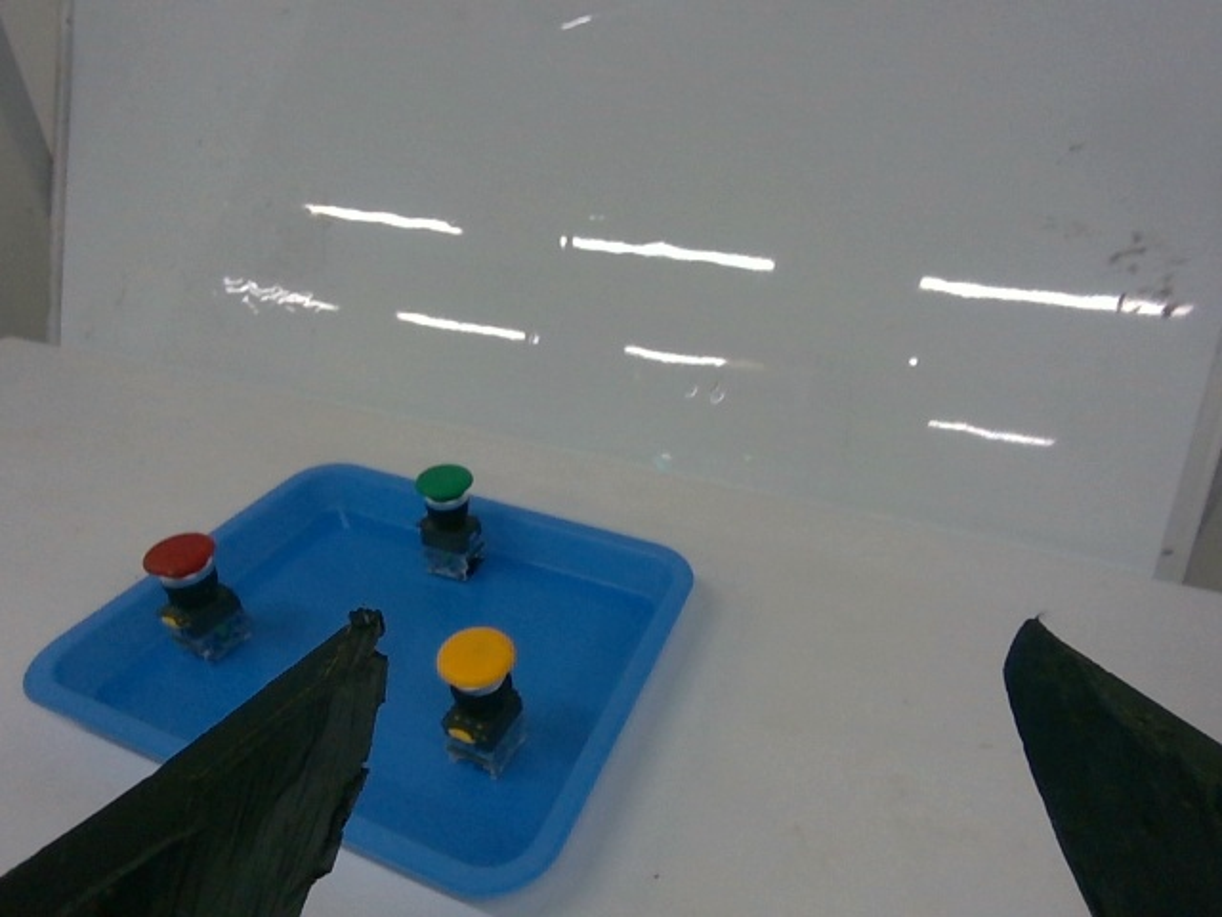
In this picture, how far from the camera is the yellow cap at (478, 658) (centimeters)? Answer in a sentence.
From the lens, the yellow cap at (478, 658) is about 37.1cm away.
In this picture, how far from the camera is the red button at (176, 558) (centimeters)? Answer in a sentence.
From the lens, the red button at (176, 558) is about 43.8cm away.
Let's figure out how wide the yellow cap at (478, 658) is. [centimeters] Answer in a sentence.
The real-world width of the yellow cap at (478, 658) is close to 3.7cm.
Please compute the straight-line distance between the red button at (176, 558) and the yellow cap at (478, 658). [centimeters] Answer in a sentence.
The actual distance between the red button at (176, 558) and the yellow cap at (478, 658) is close to 20.0cm.
